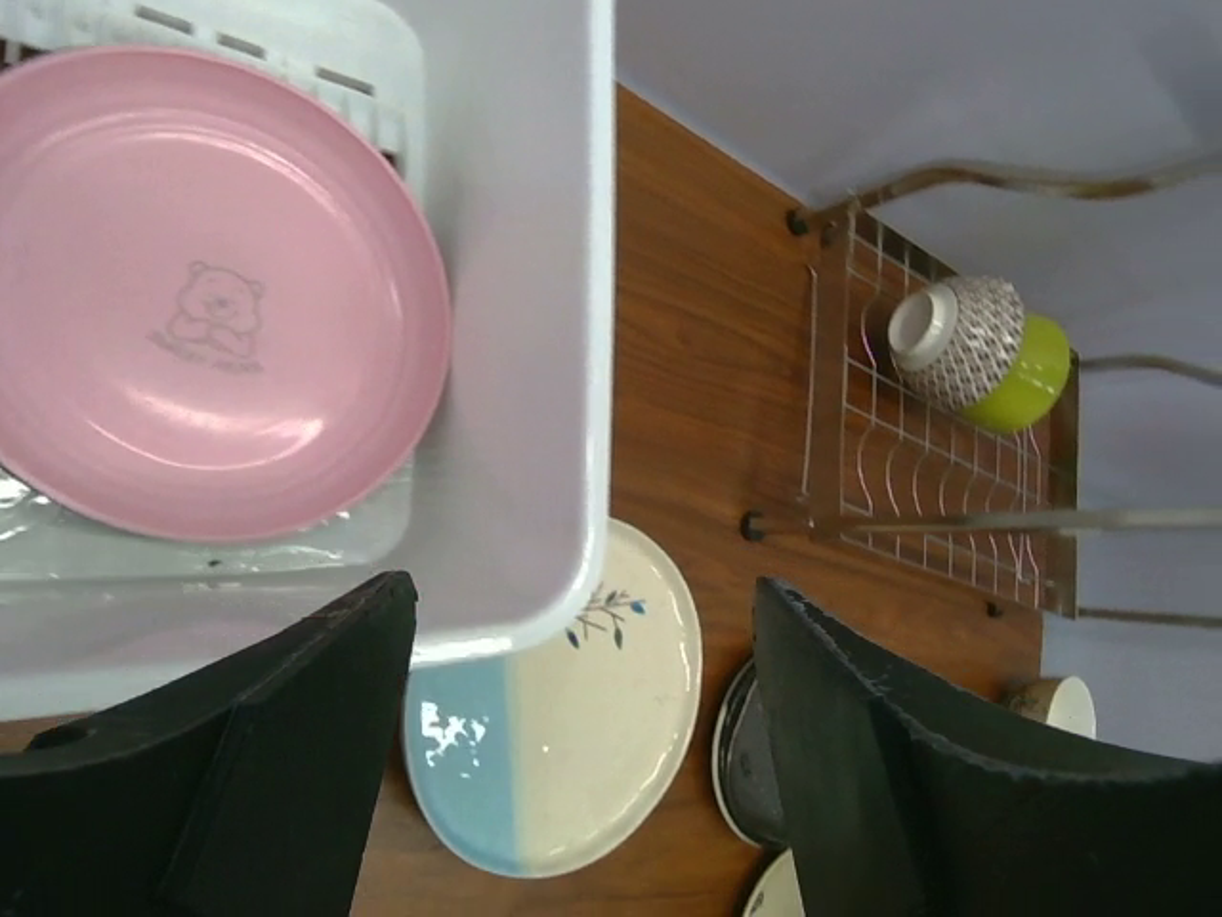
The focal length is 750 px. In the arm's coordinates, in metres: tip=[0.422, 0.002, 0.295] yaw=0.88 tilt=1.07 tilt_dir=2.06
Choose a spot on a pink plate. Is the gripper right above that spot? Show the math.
Pink plate: pixel (226, 306)
Spot straight below the gripper: (291, 560)
Offset right in the picture ≈ -0.037 m
Offset up in the picture ≈ 0.111 m
Picture right, in the arm's axes = (cos(yaw), sin(yaw)) = (cos(0.88), sin(0.88)) = (0.637, 0.771)
Picture up, in the arm's axes = (-sin(yaw), cos(yaw)) = (-0.771, 0.637)
Move = offset right × picture right + offset up × picture up = -0.037 × (0.637, 0.771) + 0.111 × (-0.771, 0.637) = (-0.109, 0.042) m
Target = tip + move = (0.422, 0.002) + (-0.109, 0.042) = (0.313, 0.044) m
Distance to move = √((-0.109)² + 0.042²) = 0.117 m
Lined up (within 0.02 m)? 0.117 ≥ 0.02, so no
